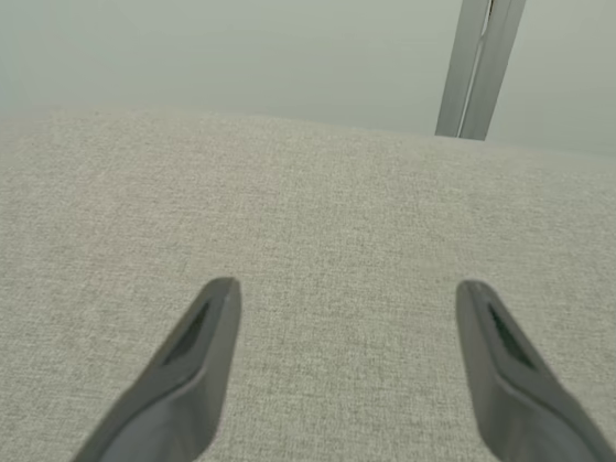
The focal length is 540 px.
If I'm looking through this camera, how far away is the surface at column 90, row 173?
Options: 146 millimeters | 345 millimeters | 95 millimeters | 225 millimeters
345 millimeters

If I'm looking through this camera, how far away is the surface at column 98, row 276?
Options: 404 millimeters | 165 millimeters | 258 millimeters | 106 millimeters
258 millimeters

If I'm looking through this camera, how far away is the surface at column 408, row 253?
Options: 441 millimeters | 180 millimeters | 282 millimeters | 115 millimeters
282 millimeters

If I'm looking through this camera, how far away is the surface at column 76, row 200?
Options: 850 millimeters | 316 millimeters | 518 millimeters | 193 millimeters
316 millimeters

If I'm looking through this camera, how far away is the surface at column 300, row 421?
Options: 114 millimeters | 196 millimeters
196 millimeters

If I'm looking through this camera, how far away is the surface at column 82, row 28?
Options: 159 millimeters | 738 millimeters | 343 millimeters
738 millimeters

